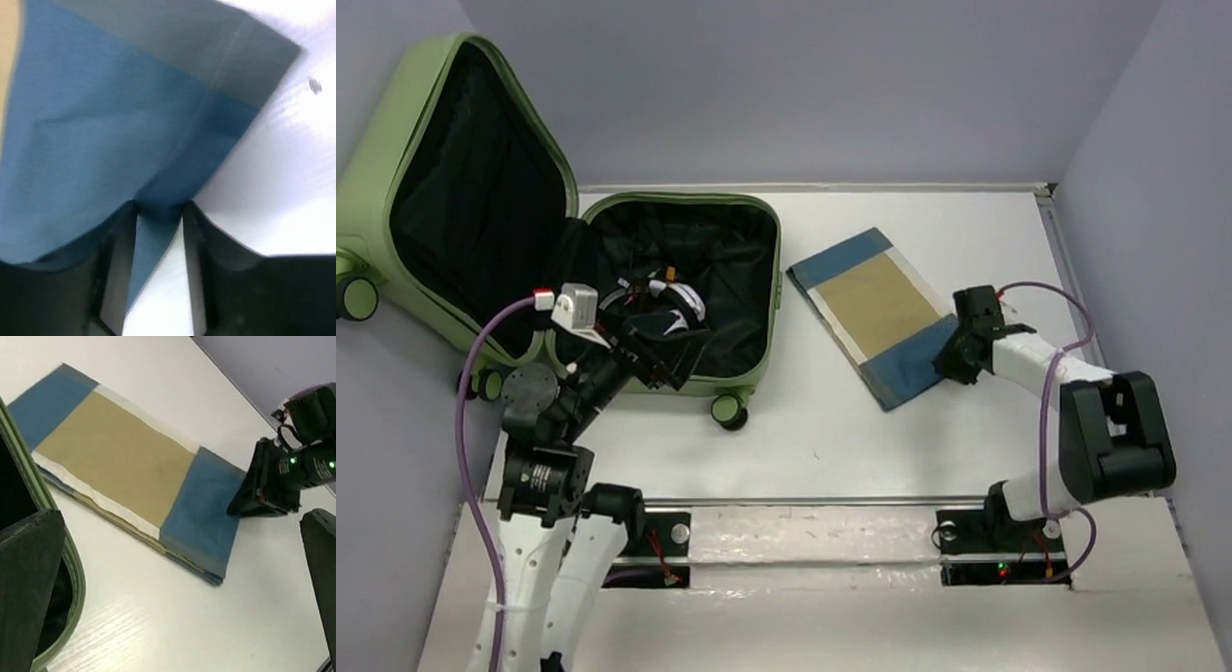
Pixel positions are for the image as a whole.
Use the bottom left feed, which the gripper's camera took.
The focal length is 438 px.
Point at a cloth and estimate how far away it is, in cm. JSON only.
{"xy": [116, 453], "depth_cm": 64.6}
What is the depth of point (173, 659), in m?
0.48
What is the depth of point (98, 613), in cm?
47.2
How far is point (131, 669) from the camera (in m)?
0.45
